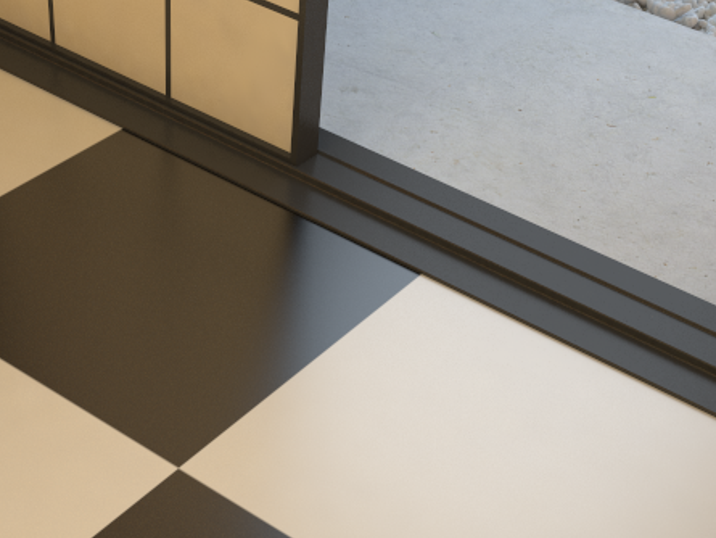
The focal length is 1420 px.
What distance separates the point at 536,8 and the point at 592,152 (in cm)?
63

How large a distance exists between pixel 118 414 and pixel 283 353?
0.28m

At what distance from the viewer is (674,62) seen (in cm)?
327

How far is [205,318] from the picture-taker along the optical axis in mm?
2187

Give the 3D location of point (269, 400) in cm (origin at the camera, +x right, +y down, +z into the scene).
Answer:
(-13, 19, 205)

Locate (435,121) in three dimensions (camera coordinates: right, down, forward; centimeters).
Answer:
(16, -30, 298)

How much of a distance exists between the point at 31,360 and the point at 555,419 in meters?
0.77

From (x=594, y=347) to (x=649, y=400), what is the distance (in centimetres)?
13

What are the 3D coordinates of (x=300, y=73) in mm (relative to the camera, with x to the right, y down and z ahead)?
(-98, -326, 2414)

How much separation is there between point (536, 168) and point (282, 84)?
635mm

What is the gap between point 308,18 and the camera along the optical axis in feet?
7.74

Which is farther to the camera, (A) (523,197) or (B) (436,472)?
(A) (523,197)

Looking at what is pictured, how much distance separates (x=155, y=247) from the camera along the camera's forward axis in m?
2.33

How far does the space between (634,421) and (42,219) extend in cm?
102

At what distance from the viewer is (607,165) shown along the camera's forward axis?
9.49 ft

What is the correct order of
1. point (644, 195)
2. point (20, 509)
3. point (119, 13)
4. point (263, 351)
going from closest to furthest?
point (20, 509) → point (263, 351) → point (119, 13) → point (644, 195)

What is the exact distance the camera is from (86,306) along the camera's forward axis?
7.17 feet

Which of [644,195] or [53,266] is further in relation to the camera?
[644,195]

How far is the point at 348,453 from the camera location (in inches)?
77.6

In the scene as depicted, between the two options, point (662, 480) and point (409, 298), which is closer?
point (662, 480)

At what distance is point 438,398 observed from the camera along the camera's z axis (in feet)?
6.82

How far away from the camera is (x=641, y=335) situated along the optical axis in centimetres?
221

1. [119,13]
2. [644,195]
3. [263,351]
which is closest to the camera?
[263,351]
